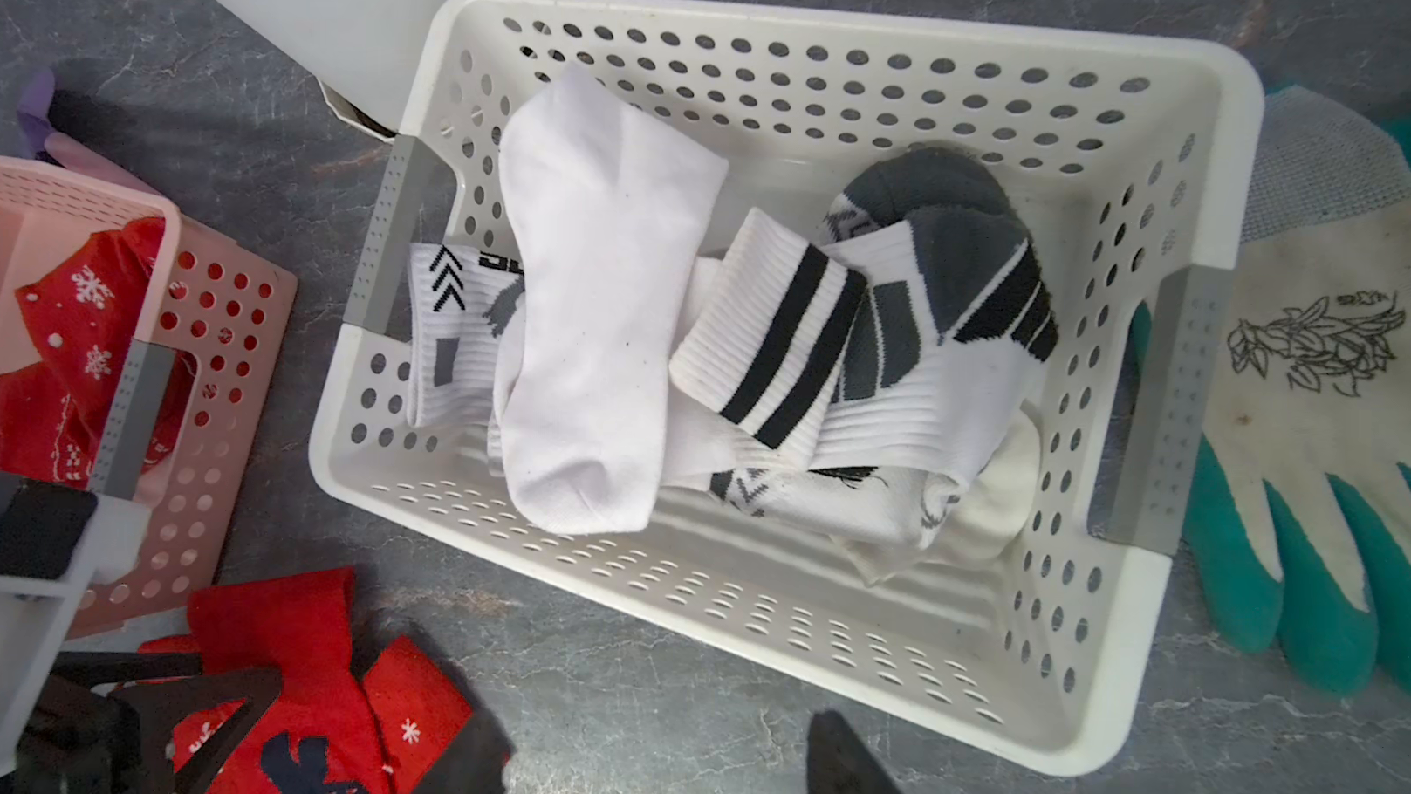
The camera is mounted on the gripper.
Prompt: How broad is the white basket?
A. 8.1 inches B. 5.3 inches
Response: A.

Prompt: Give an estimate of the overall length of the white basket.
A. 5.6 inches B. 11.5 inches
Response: B.

